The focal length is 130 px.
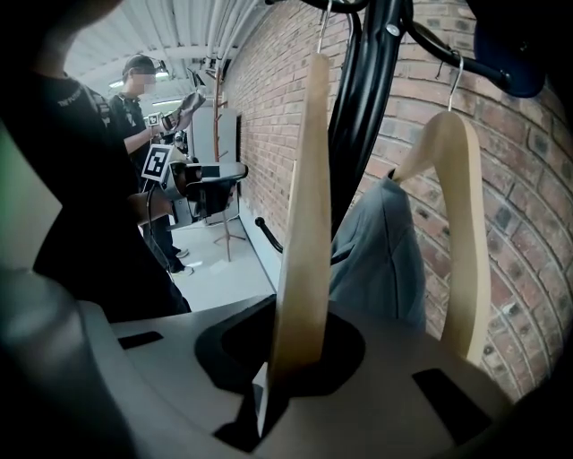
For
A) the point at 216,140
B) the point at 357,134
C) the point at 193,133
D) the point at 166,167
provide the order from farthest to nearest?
the point at 193,133, the point at 216,140, the point at 166,167, the point at 357,134

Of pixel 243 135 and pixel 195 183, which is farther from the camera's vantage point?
pixel 243 135

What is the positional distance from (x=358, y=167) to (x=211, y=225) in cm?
206.3

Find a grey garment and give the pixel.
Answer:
[380,261]

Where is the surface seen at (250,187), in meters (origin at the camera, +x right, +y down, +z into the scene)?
(-0.384, -0.430, 1.413)

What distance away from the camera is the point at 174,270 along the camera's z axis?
43.13 inches

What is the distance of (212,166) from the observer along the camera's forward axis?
7.68 inches

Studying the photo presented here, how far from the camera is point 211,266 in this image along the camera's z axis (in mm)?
1292

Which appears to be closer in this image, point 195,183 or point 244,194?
point 195,183

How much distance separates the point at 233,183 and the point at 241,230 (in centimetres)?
165.6

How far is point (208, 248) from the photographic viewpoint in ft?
4.845

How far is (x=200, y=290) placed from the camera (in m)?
1.074

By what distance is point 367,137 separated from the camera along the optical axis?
9.1cm

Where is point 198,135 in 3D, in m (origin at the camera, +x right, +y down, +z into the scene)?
(-0.931, -0.976, 1.131)

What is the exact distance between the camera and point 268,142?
85.4cm

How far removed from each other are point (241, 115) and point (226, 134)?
0.992ft

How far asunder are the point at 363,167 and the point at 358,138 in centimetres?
2.6

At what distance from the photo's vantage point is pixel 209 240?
62.27 inches
